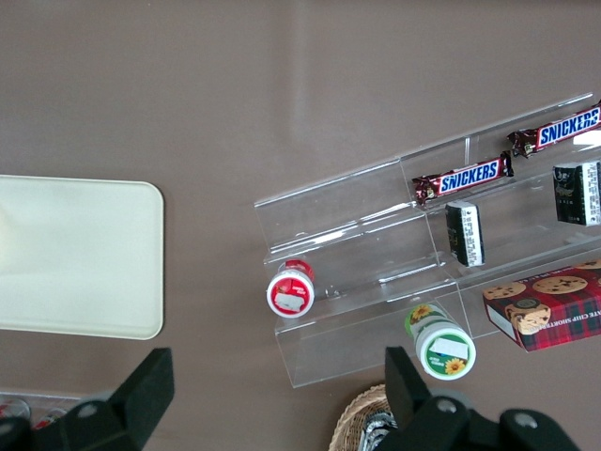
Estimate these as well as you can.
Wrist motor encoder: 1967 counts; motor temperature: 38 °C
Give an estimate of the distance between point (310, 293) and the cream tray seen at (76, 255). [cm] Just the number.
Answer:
43.7
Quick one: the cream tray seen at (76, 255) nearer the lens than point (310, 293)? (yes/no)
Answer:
No
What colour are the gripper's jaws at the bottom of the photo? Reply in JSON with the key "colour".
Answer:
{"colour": "black"}
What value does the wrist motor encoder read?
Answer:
1967 counts
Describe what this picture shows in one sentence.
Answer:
A robot gripper is above a brownish-grey surface with a pale tray on the left and a clear plastic rack holding candy bars and other packaged goods on the right, with a cookie box and a wicker basket nearby.
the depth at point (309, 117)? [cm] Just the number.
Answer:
56.6
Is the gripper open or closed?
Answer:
The gripper is open.
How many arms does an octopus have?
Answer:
Eight arms
